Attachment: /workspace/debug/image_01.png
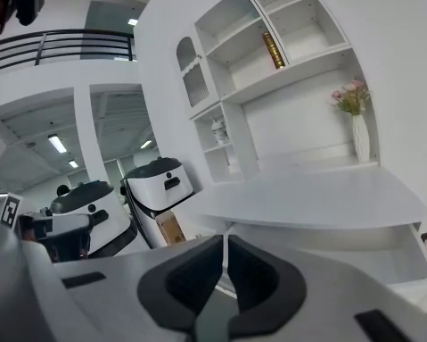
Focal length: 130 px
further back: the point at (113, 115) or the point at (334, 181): the point at (113, 115)
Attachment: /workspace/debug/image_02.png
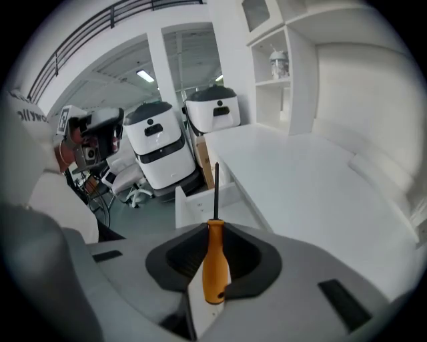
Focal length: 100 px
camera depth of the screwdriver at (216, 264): 93 millimeters
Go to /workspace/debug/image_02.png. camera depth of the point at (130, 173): 1115 millimeters
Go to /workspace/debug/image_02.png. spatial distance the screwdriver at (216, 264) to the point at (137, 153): 1101 millimeters
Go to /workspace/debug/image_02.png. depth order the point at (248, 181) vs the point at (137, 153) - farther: the point at (137, 153)
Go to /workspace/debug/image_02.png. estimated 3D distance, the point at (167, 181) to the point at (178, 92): 6110 millimeters
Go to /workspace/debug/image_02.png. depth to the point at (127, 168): 1230 millimeters
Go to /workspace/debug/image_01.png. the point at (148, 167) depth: 1124 millimeters
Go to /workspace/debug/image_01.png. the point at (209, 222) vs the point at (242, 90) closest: the point at (209, 222)
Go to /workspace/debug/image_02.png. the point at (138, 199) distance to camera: 1231 millimeters
